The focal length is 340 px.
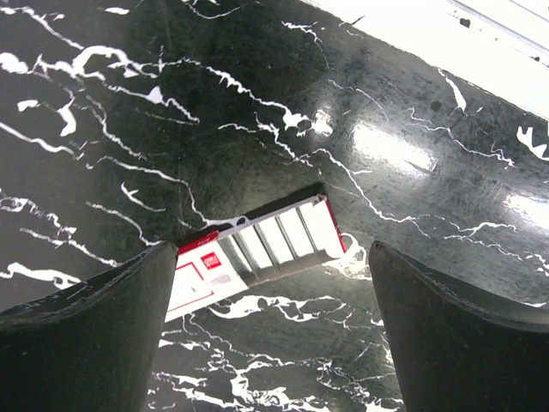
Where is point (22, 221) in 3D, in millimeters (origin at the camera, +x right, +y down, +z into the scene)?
(-153, 7, 200)

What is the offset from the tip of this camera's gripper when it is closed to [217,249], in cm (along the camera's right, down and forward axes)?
(-3.3, 0.3, 4.4)

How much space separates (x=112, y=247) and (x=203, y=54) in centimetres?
12.7

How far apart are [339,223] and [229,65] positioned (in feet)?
0.344

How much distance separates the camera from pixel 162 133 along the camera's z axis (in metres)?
0.177

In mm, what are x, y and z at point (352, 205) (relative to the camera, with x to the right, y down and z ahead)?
(43, -2, 194)

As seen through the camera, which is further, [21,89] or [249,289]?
[249,289]

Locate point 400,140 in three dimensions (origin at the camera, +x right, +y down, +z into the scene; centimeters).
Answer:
(6.5, -3.7, 17.7)

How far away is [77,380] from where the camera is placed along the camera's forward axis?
0.245 ft

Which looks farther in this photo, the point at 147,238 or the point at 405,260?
the point at 147,238

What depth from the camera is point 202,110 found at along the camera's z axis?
0.171 meters

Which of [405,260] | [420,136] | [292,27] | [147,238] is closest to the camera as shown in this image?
[405,260]

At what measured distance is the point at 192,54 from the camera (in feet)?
0.526

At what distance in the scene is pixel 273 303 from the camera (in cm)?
22.5

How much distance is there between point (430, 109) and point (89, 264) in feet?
0.722

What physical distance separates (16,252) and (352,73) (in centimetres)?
22.6

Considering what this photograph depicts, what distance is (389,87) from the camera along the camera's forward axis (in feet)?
0.546

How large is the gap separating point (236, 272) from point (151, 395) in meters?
0.149

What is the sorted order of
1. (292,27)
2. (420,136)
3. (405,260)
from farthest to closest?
(420,136)
(292,27)
(405,260)

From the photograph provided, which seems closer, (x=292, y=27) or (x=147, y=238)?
(x=292, y=27)

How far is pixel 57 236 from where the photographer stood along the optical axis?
20.4 cm

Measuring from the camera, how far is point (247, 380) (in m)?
0.257

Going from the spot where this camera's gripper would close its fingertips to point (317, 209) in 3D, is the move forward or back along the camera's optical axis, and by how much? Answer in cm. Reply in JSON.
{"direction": "forward", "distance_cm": 3.4}

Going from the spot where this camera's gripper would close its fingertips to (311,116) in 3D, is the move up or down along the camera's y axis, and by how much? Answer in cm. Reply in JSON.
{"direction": "up", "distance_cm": 6.7}

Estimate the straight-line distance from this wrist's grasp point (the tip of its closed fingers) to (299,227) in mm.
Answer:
45

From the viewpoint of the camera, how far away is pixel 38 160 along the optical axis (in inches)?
7.23

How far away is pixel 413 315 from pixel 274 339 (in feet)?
0.504
